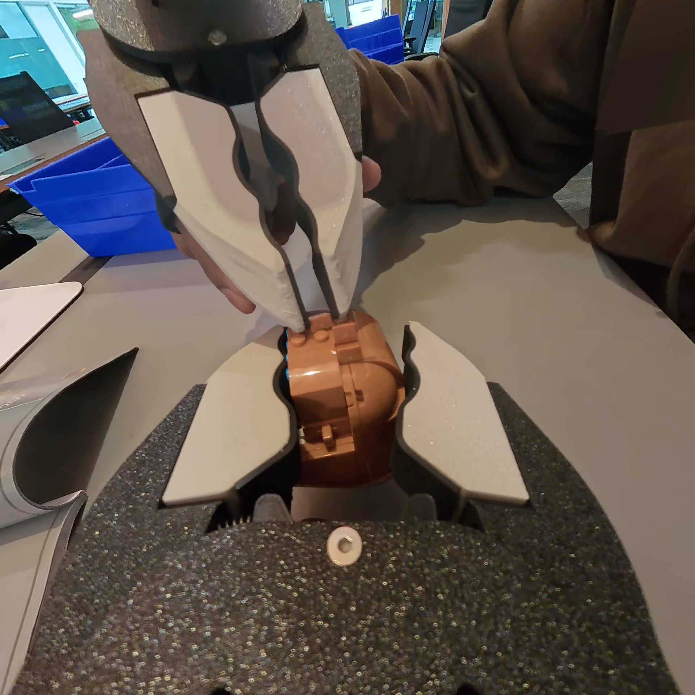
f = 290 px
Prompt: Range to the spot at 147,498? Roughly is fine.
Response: 0.06 m.

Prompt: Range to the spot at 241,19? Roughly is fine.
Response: 0.10 m.

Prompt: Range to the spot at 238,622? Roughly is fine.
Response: 0.04 m.

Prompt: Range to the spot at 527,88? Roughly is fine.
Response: 0.24 m.

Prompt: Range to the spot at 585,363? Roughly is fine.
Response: 0.19 m.

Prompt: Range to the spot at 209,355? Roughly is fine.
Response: 0.25 m.

